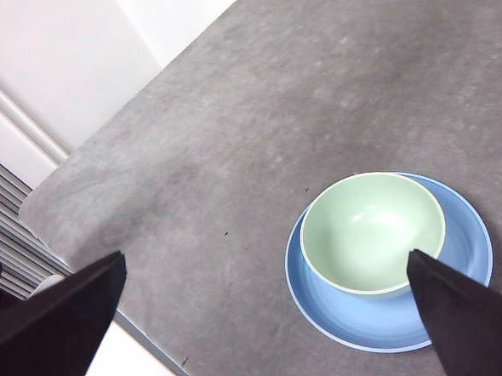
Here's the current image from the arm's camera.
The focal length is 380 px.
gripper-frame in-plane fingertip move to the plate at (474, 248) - 20 cm right, then 13 cm down
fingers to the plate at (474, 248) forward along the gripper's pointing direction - 21 cm
